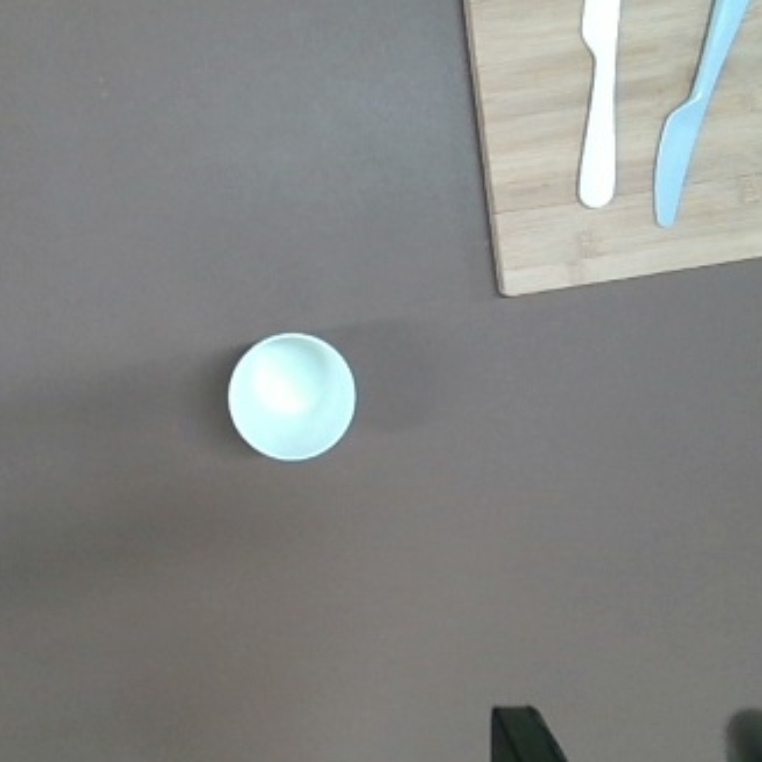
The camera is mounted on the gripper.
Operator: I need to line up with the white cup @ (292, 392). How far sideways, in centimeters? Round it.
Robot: Approximately 2 cm to the right.
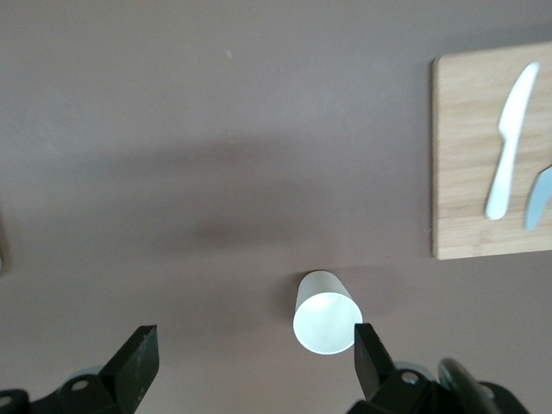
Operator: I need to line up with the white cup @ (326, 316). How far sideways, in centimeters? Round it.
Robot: Approximately 7 cm to the right.
